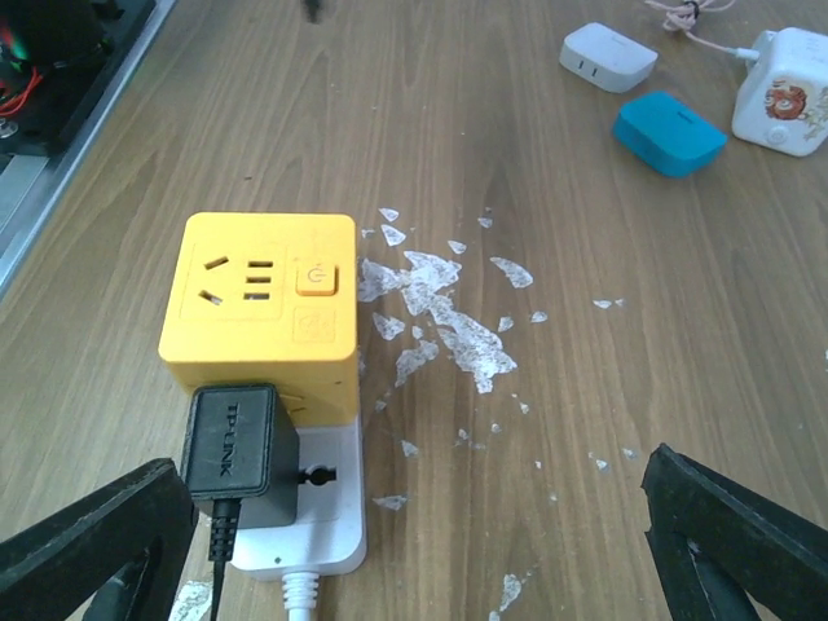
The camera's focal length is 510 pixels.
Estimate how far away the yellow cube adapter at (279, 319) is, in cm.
15.6
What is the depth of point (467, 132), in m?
0.354
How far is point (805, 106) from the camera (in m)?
0.332
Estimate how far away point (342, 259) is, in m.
0.171
